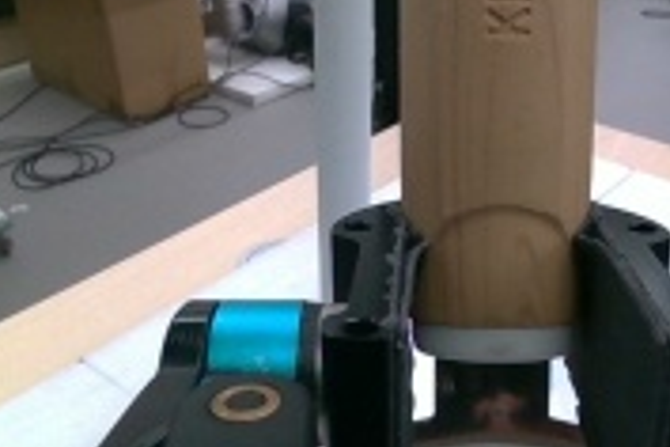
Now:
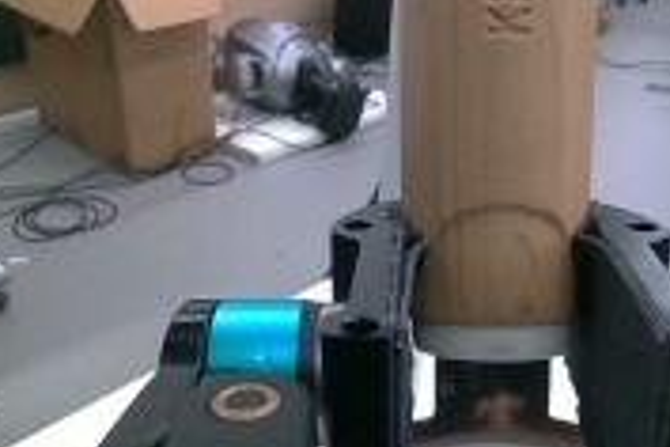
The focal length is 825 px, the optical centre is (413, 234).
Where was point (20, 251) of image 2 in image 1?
[21, 199]
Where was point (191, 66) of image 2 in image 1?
[179, 9]
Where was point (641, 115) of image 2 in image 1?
[637, 41]
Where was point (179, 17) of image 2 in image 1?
out of view
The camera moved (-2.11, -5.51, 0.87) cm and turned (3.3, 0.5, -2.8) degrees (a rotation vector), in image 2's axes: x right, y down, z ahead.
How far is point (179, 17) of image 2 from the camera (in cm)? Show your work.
Match in image 1: out of view, so can't triangulate
Depth ≈ 205.5 cm
